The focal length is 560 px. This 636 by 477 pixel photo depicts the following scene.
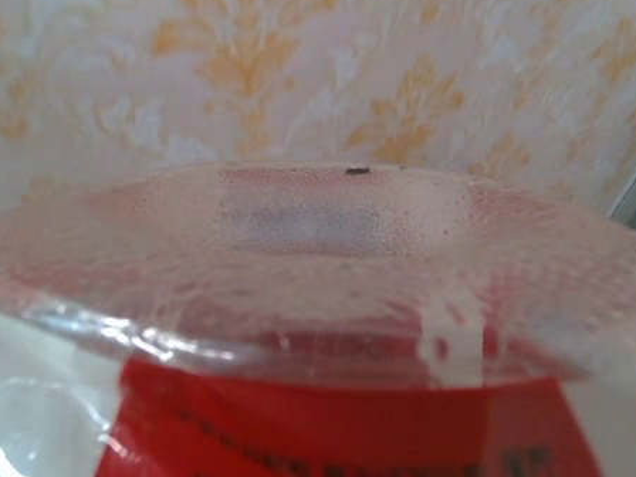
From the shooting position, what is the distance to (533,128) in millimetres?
296

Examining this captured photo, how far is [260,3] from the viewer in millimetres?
161

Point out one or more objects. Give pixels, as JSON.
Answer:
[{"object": "red-labelled bottle", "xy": [308, 467]}]

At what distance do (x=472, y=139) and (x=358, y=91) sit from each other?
88 millimetres

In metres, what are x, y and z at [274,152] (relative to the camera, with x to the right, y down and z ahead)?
(-0.016, -0.032, 0.206)

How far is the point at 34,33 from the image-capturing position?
132 mm

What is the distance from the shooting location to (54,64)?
0.140m

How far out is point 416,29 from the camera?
20.2 centimetres

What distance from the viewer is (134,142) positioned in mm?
169

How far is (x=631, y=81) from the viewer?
31.9cm

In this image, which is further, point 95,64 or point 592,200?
point 592,200

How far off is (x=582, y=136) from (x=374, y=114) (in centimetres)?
17.5

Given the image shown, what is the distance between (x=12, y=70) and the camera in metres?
0.135

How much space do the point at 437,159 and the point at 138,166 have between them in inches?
5.79

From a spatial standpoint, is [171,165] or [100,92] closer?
[100,92]

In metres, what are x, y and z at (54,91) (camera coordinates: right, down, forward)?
(-0.070, -0.039, 0.145)

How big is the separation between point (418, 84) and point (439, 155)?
5.2 cm

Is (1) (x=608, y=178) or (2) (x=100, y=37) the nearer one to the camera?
(2) (x=100, y=37)
